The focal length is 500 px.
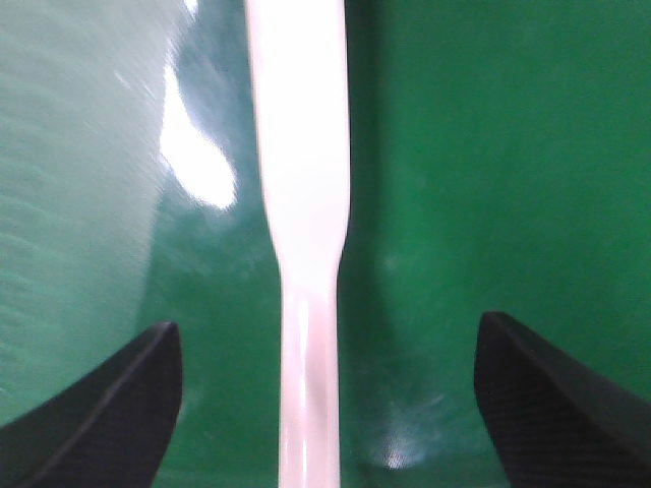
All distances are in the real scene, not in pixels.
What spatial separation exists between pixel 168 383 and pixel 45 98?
9.29 inches

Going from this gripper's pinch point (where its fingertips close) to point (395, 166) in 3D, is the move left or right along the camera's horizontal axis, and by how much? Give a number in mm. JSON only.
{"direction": "right", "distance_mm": 38}

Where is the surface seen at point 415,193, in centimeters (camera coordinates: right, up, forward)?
(4.9, 1.8, 27.3)

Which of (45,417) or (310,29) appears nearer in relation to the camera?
(45,417)

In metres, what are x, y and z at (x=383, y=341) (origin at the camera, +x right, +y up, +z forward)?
(0.033, -0.063, 0.277)

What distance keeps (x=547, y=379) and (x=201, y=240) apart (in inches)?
8.70

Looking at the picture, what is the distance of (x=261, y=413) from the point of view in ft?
0.932

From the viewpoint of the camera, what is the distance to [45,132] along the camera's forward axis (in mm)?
278

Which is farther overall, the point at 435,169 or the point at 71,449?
the point at 435,169

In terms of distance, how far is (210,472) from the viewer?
11.10 inches

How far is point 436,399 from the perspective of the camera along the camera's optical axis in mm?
278

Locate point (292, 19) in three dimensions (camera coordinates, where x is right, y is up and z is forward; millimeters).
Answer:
(-14, 88, 216)

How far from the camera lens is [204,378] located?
28.4 cm

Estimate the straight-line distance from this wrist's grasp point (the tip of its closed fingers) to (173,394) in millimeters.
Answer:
36

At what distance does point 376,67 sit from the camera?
10.67 inches

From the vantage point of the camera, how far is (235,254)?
279mm

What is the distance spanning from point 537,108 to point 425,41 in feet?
0.228

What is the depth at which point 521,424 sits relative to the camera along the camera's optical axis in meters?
0.091

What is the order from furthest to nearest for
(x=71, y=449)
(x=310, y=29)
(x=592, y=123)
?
(x=592, y=123) > (x=310, y=29) > (x=71, y=449)

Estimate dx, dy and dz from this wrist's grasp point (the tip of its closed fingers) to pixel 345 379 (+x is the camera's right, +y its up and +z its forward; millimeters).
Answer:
(12, -56, 161)

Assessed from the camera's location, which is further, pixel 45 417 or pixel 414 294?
pixel 414 294

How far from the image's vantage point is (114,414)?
0.257 ft

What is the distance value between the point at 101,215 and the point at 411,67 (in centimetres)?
18.8

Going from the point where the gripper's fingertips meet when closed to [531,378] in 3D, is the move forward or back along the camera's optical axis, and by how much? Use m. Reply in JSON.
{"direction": "back", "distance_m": 0.033}

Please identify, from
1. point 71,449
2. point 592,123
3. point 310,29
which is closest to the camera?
point 71,449

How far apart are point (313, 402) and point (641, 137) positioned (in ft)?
0.716

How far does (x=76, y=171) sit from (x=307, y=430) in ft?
0.615
